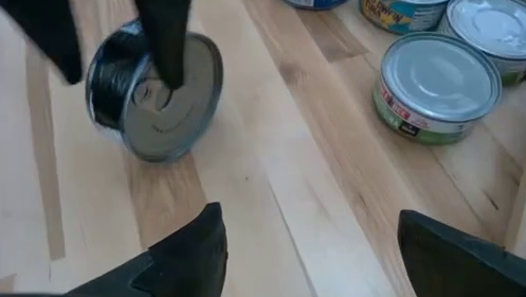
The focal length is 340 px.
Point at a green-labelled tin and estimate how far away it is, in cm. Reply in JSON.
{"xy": [494, 19], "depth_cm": 28.1}
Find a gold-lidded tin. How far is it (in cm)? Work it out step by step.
Pixel: (156, 118)
Opposite edges: (87, 79), (216, 106)
Size in pixels = √((216 − 87)² + (106 − 79)²) = 132 px
Actual size ≈ 8.5 cm
Depth = focal length × actual size ÷ size in pixels = 340 × 8.5 ÷ 132 = 21.9 cm
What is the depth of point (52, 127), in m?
0.253
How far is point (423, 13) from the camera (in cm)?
29.3
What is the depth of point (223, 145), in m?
0.250
